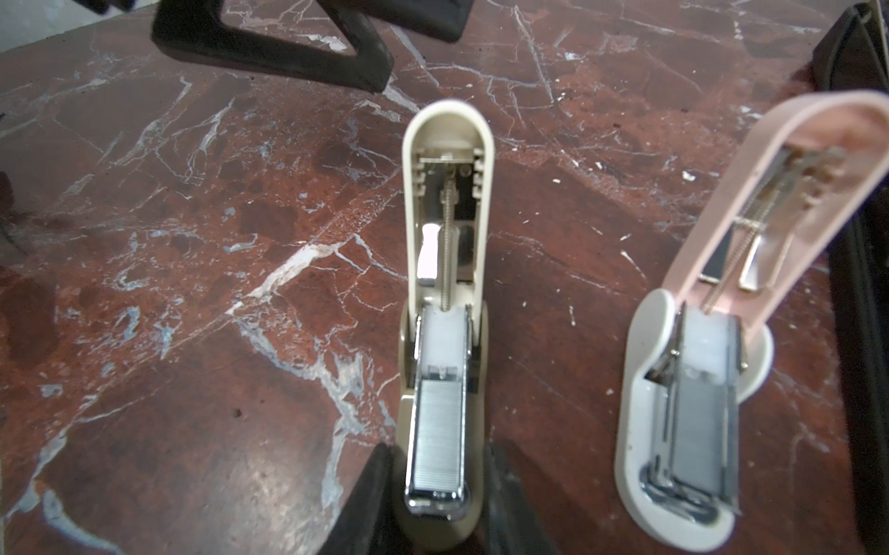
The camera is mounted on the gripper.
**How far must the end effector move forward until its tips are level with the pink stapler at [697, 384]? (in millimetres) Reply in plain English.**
In the gripper's forward direction, the gap from the tips to the pink stapler at [697, 384] measures 5 mm.

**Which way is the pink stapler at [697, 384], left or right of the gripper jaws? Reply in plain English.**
To grasp the pink stapler at [697, 384], the jaws have to slide right.

